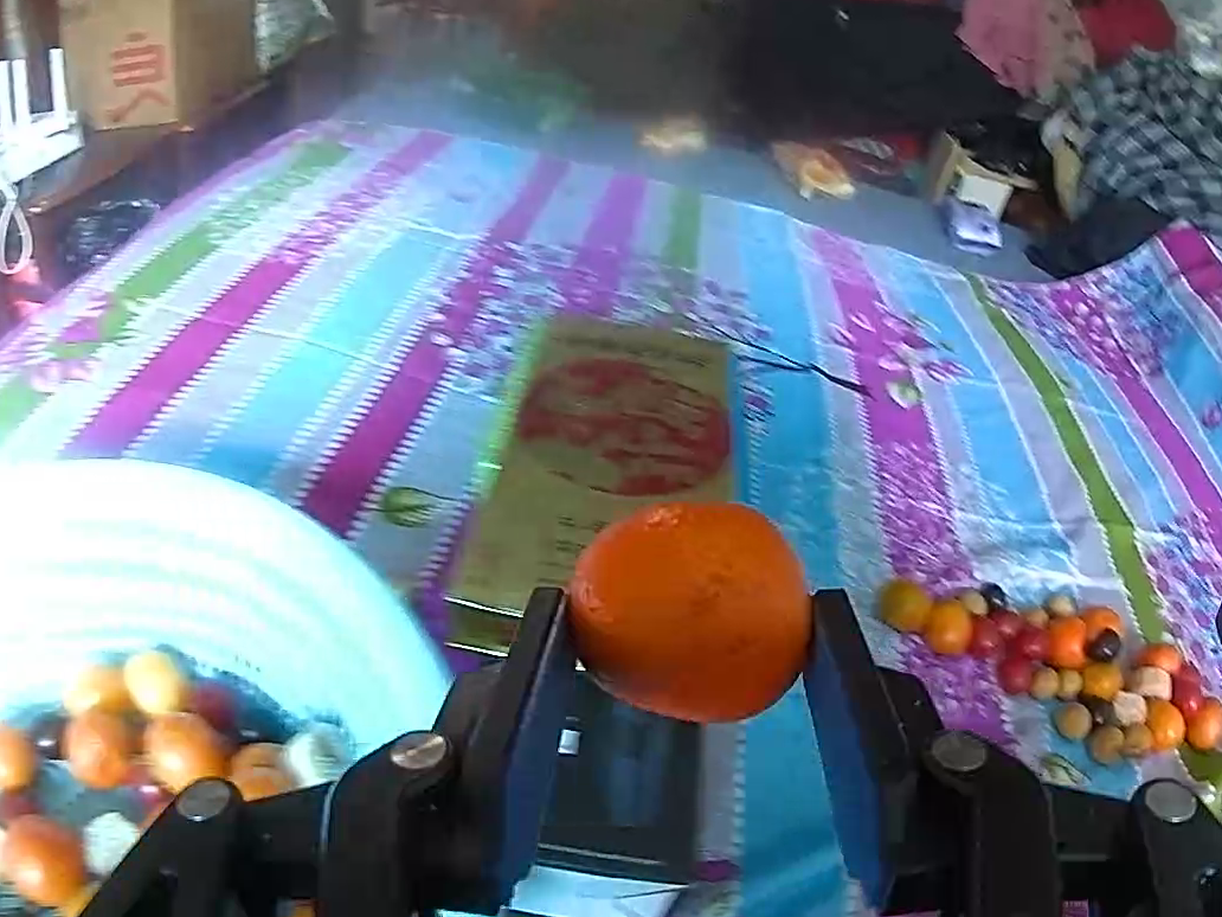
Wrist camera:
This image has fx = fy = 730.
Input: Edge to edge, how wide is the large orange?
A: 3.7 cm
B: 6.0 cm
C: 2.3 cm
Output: A
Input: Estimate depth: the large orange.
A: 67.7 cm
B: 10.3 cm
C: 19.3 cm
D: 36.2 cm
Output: B
